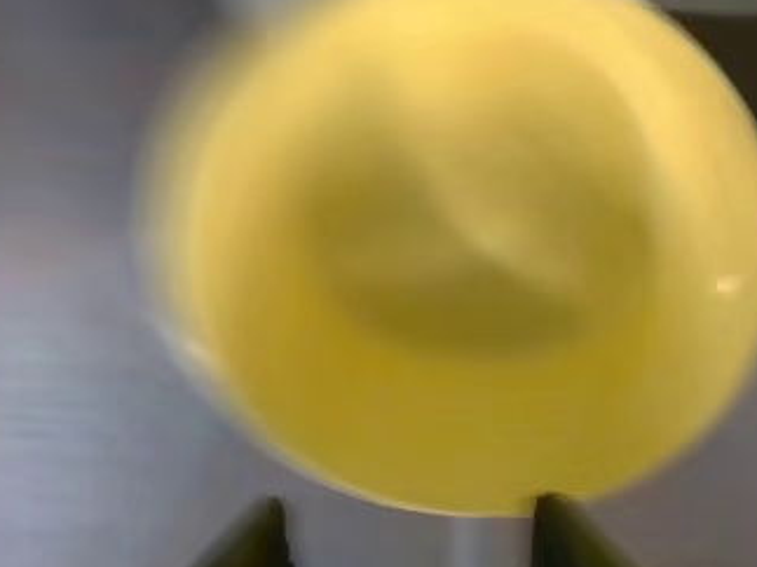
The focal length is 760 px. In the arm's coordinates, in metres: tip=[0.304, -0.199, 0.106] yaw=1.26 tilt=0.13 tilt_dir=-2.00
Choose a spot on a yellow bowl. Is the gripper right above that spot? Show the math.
Yellow bowl: at (460, 207)
Spot straight below the gripper: (474, 214)
Error right in the picture: about -0.004 m
Error up in the picture: about 0.002 m
Picture right, in the arm's axes = (cos(yaw), sin(yaw)) = (cos(1.26), sin(1.26)) = (0.306, 0.952)
Picture up, in the arm's axes = (-sin(yaw), cos(yaw)) = (-0.952, 0.306)
Move = error right * picture right + error up * picture up = -0.004 * (0.306, 0.952) + 0.002 * (-0.952, 0.306) = (-0.003, -0.003) m
New position = tip + move = (0.304, -0.199) + (-0.003, -0.003) = (0.301, -0.202) m
Length of the move = sqrt((-0.003)^2 + (-0.003)^2) = 0.004 m
Lined up (within 0.02 m)? 0.004 < 0.02, so yes
